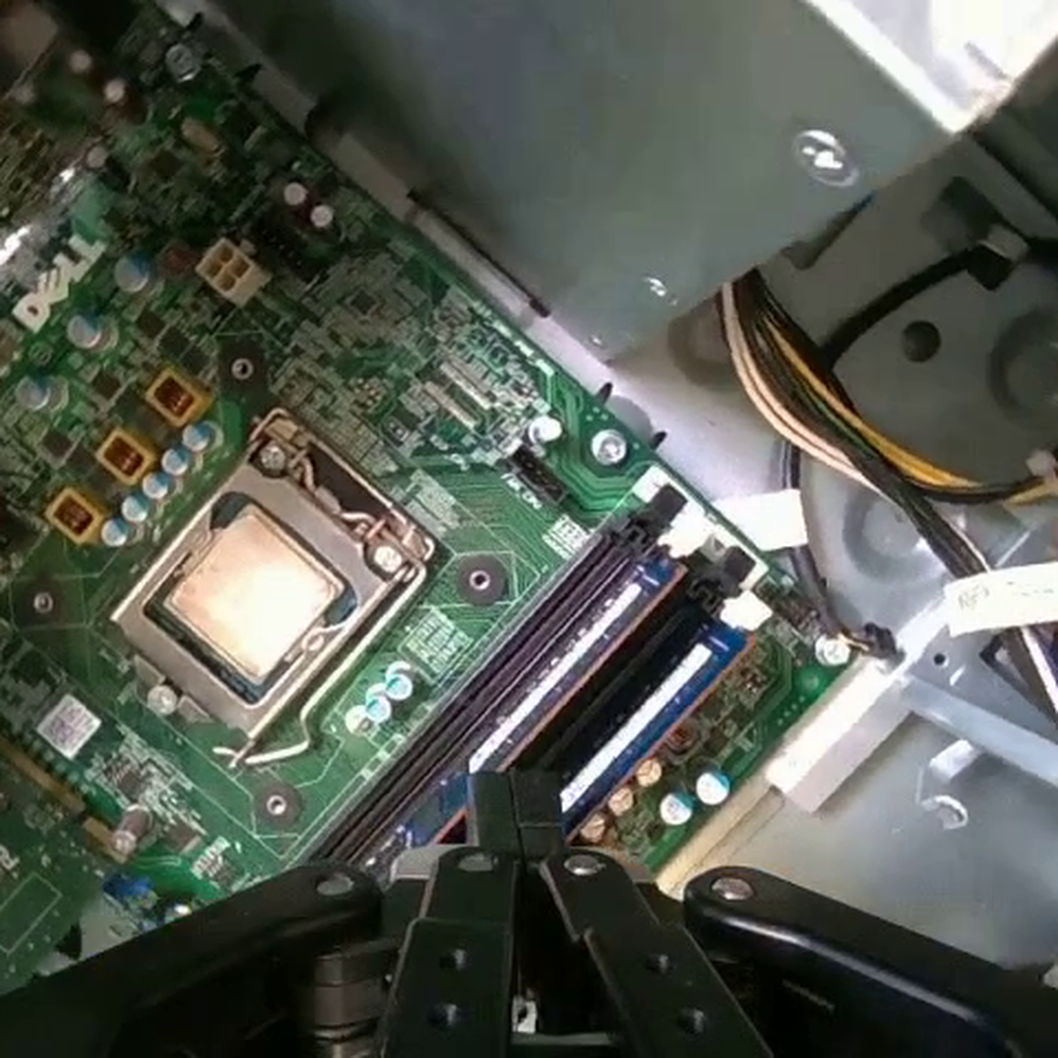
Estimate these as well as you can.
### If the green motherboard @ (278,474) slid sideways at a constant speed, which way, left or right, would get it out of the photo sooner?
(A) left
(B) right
(A) left

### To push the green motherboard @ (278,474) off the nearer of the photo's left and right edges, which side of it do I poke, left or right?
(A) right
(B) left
(A) right

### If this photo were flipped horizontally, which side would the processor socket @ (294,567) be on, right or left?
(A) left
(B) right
(B) right

